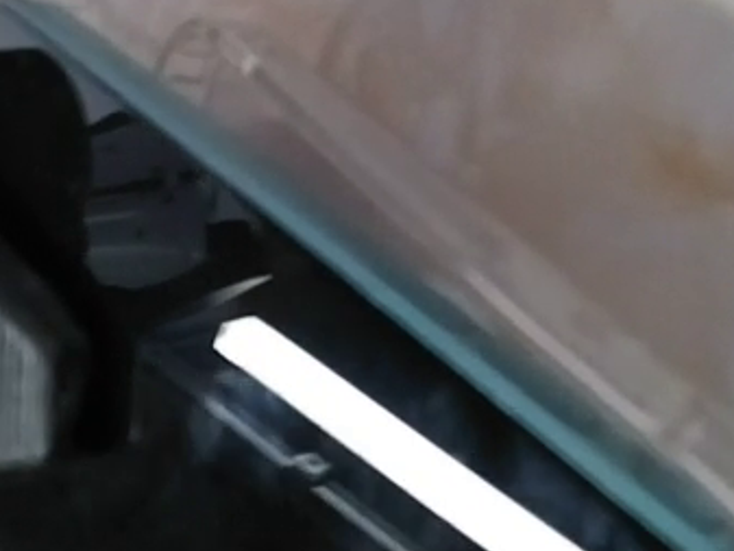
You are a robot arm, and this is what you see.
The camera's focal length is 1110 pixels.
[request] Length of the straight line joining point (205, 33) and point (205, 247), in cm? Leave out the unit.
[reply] 12.4
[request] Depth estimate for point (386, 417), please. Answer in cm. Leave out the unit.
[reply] 9.2
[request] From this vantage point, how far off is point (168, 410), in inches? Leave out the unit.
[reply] 4.5
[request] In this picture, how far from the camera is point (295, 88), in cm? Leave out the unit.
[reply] 19.3
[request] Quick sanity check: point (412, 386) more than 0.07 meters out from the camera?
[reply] yes
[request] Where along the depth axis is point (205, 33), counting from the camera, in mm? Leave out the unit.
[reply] 223
